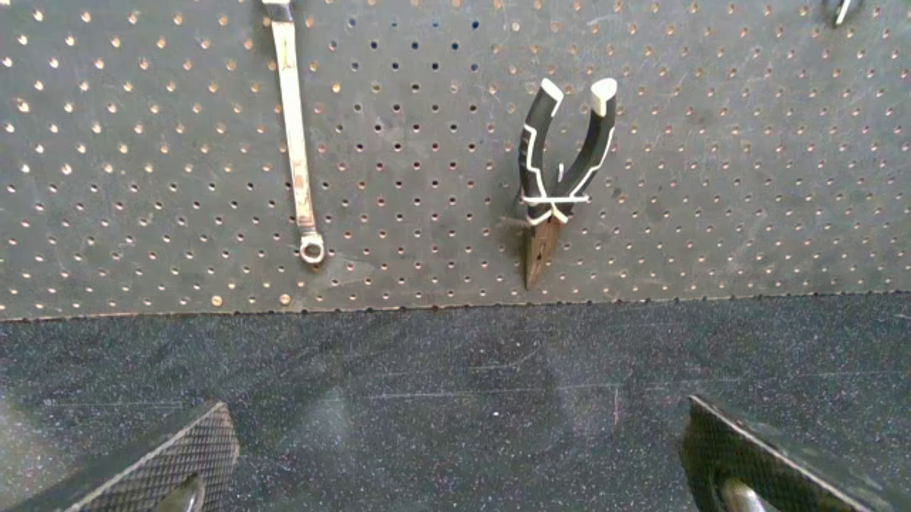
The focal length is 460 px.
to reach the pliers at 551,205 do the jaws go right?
Yes.
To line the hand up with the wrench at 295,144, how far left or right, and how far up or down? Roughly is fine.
About 12 centimetres to the left and 0 centimetres up.
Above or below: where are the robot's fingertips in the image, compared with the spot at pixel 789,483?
In the image, the robot's fingertips are above the spot at pixel 789,483.
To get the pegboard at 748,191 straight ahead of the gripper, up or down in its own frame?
In the gripper frame, pointing straight at the pegboard at 748,191 requires the gripper to move down.
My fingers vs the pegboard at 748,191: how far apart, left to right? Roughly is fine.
From here, 22 centimetres to the right.
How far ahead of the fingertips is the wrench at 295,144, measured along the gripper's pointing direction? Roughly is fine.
23 centimetres along the approach axis.
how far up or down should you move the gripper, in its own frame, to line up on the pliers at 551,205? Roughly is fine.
In the gripper's frame, the vertical correction needed to align with the pliers at 551,205 is 3 centimetres down.
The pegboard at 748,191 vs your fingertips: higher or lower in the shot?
The pegboard at 748,191 is higher in the shot.
